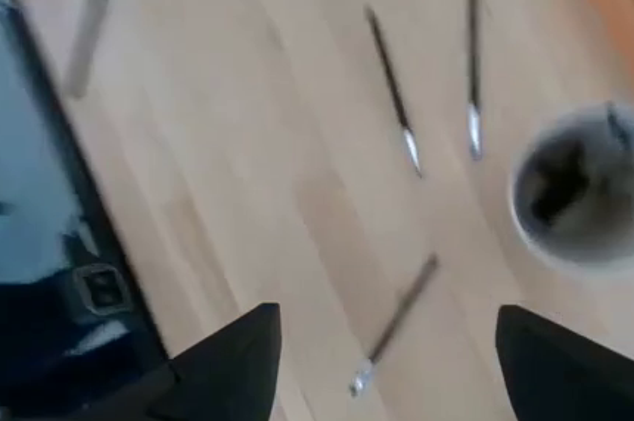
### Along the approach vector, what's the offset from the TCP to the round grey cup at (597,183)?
7.6 in

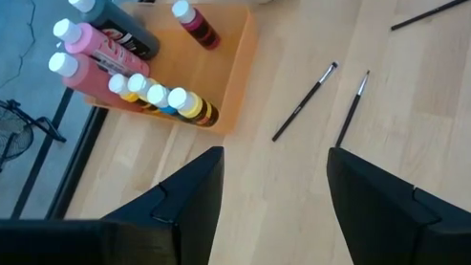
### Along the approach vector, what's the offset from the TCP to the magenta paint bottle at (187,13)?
13.9 in

